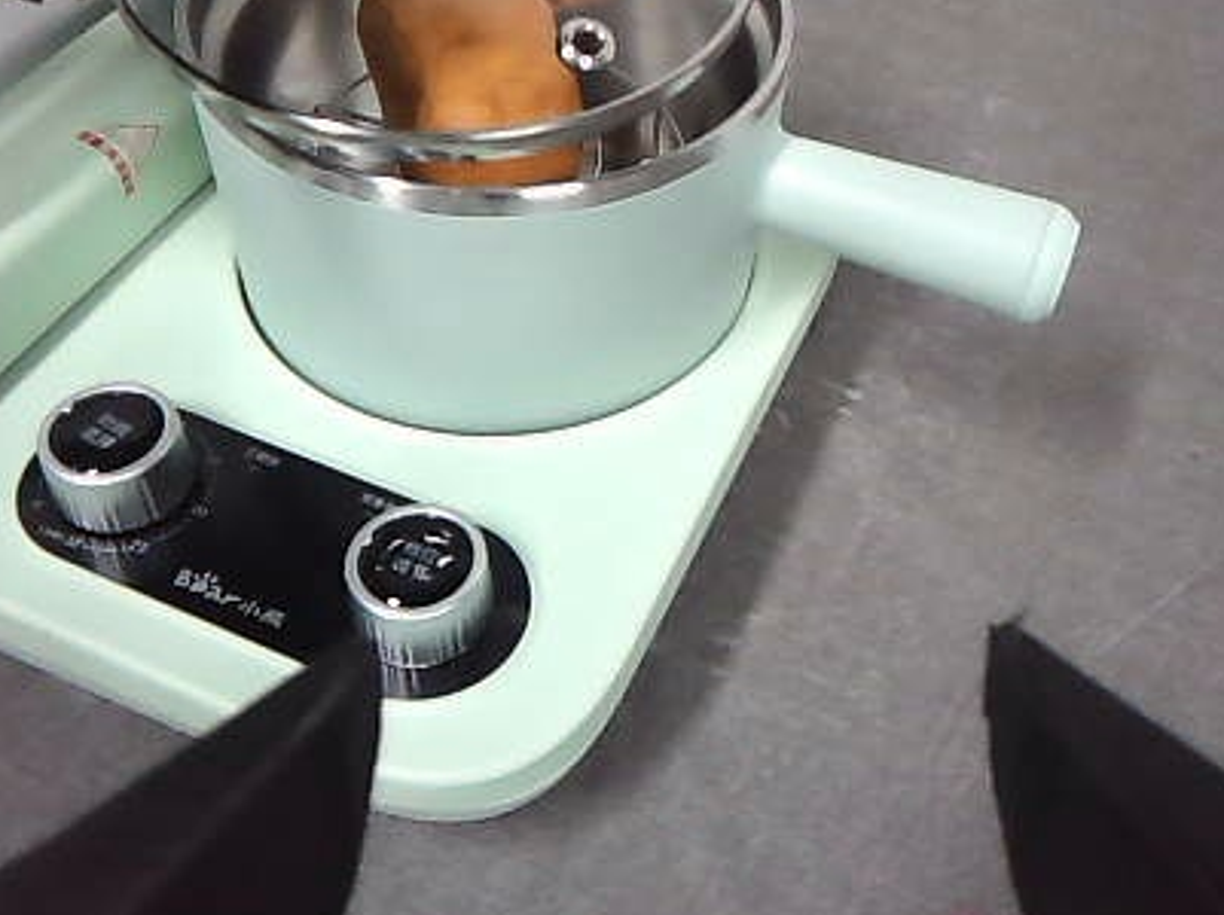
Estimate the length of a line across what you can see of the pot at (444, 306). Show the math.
True size ≈ 16.6 cm
Edges: (267, 334), (792, 28)
Size in pixels = √((792 - 267)² + (334 - 28)²) = 608 px
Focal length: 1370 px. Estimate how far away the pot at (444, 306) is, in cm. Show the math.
Distance from the camera = focal length · true size / size in pixels = 1370 · 16.6 / 608 = 37.4 cm
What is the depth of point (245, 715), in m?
0.104
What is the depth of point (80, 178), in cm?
39.1
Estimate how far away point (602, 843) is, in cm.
35.8
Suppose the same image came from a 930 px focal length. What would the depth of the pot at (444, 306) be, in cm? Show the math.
Distance from the camera = focal length · true size / size in pixels = 930 · 16.6 / 608 = 25.4 cm
